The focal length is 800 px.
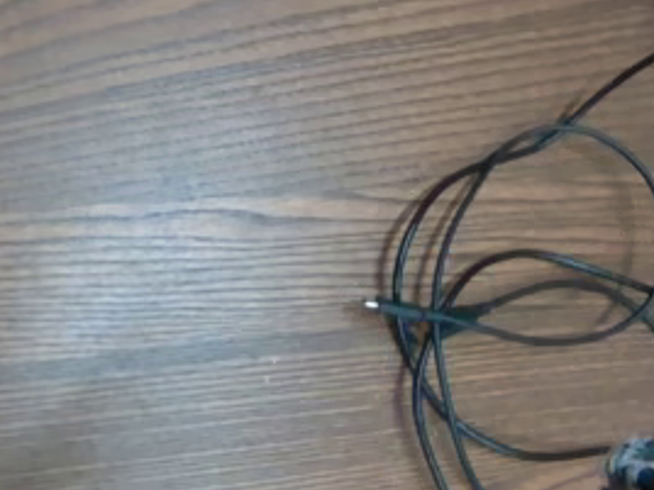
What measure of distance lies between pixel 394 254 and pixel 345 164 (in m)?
0.056

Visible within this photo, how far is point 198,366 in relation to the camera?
39.4 cm

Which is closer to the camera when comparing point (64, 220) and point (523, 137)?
point (64, 220)

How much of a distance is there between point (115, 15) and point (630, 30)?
323mm

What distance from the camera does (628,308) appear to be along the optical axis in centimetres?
49.4

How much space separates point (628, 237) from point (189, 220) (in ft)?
0.879

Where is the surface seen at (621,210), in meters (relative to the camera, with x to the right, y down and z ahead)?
(0.174, -0.021, 0.500)

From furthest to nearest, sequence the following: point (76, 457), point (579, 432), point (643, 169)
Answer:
point (643, 169), point (579, 432), point (76, 457)

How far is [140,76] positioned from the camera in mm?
400

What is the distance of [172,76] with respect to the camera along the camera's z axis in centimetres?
40.6

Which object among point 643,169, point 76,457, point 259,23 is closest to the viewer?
point 76,457

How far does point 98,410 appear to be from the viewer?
1.226 ft

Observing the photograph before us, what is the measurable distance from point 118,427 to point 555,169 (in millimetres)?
291

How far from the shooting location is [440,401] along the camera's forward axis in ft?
1.451

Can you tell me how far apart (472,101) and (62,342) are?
267mm

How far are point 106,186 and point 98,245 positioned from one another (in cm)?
3.0

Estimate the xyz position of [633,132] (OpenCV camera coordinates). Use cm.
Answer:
(18.5, -7.0, 51.2)

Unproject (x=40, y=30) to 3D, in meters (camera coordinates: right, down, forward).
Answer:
(-0.145, -0.109, 0.383)

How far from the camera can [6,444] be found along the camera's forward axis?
0.356 m

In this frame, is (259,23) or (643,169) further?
(643,169)

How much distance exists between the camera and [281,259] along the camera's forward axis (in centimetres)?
41.7

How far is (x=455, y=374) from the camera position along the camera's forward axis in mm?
447

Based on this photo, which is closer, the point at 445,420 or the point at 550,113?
the point at 445,420
